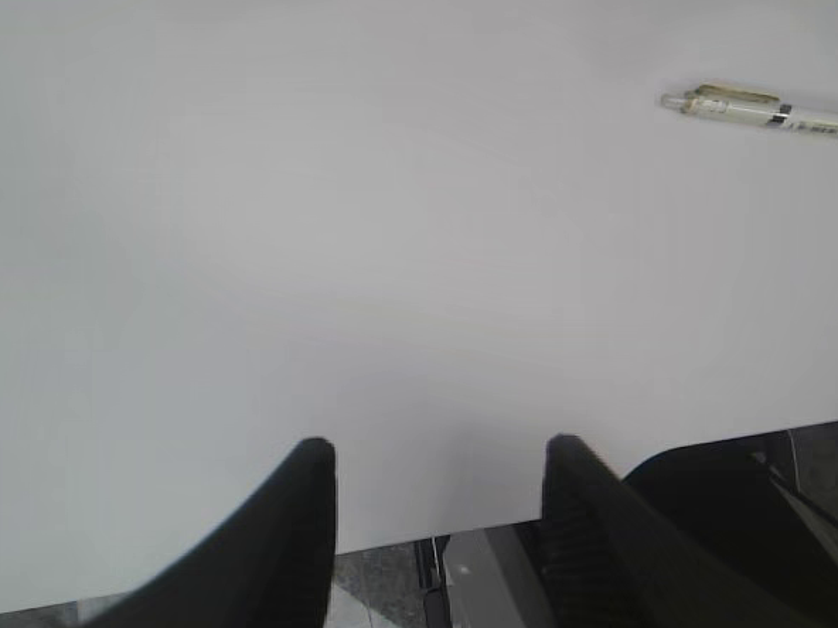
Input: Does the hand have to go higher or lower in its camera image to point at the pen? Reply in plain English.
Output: To aim directly at the pen, the end effector must shift, in its own camera frame, up.
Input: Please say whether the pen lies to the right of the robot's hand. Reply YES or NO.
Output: YES.
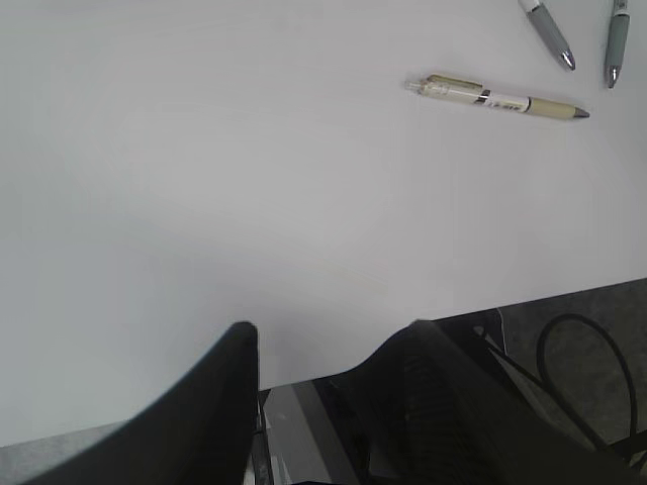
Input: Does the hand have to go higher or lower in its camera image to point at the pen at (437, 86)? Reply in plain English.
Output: To aim directly at the pen at (437, 86), the end effector must shift, in its own camera frame, up.
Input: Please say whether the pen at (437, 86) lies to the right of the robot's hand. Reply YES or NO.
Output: YES.
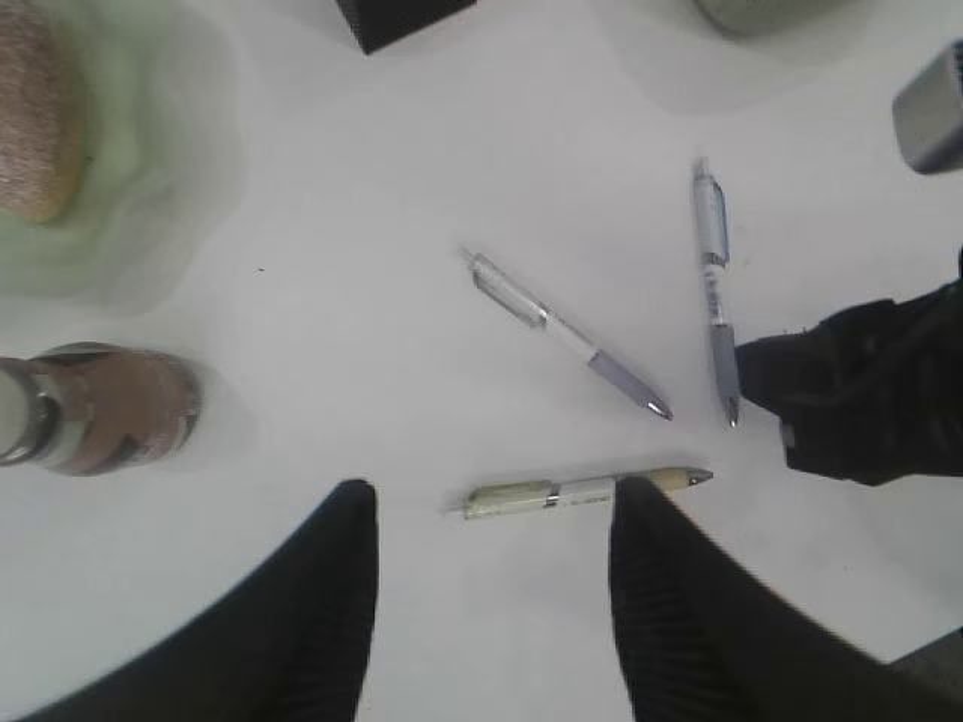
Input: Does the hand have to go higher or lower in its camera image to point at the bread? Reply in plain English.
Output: To aim directly at the bread, the end effector must shift, in its own camera frame, up.
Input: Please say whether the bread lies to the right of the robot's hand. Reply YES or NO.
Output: NO.
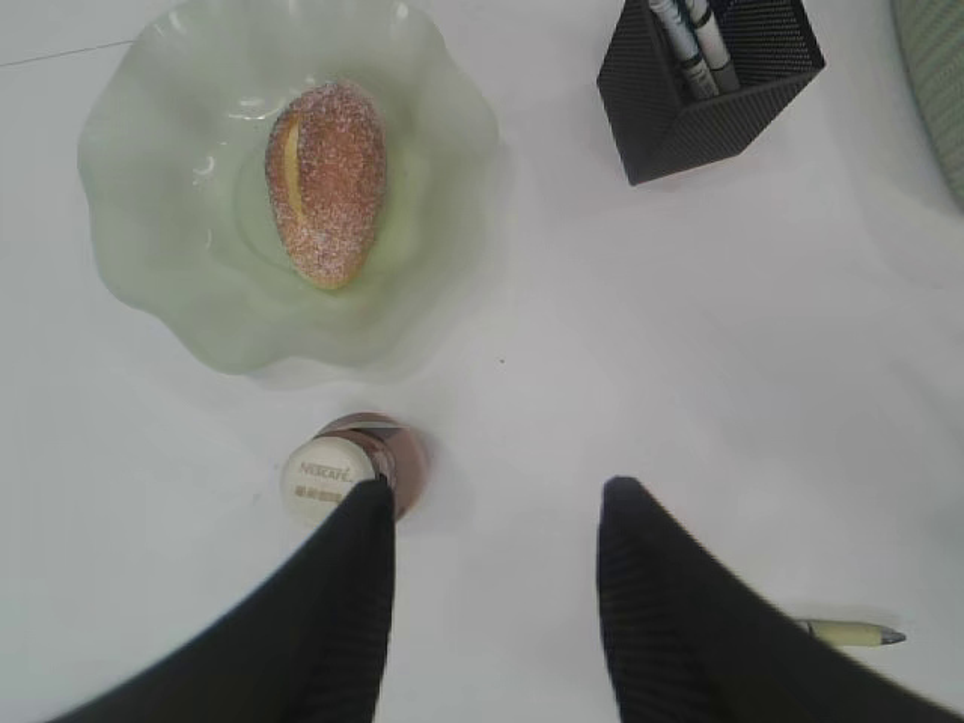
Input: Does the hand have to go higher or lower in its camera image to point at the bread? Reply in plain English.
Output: To aim directly at the bread, the end effector must shift, in its own camera frame, up.
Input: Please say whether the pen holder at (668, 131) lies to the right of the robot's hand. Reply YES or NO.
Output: YES.
